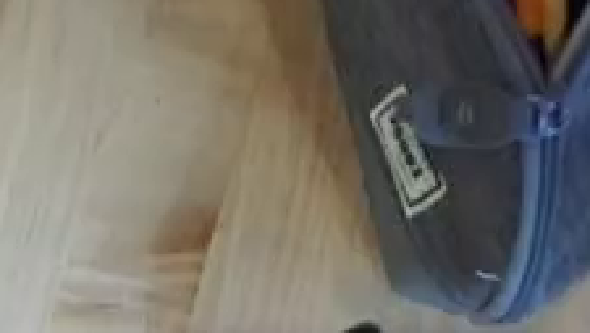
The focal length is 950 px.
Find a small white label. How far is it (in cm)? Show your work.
Pixel: (423, 187)
Edge pixels: (385, 100), (428, 207)
Apparent size = √((428 − 385)² + (207 − 100)²) = 115 px
Physical size ≈ 3.7 cm
Distance = focal length × physical size ÷ apparent size = 950 × 3.7 ÷ 115 = 30.6 cm
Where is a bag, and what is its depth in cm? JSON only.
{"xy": [491, 132], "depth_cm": 26.1}
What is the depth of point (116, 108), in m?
0.340
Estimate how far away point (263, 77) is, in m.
0.344
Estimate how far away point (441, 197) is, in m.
0.290
